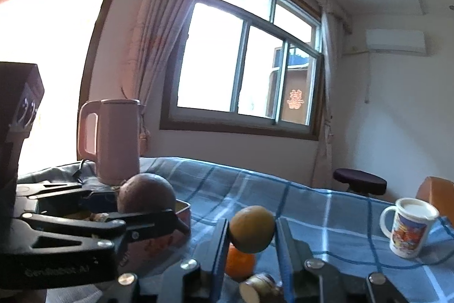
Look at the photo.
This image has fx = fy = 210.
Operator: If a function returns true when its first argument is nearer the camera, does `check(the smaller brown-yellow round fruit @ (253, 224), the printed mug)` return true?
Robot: yes
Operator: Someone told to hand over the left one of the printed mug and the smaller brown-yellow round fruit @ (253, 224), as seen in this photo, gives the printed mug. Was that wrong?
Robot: yes
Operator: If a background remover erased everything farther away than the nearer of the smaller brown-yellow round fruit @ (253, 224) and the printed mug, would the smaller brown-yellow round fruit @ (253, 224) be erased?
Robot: no
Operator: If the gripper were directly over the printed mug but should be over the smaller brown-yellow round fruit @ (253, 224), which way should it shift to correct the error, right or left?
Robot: left
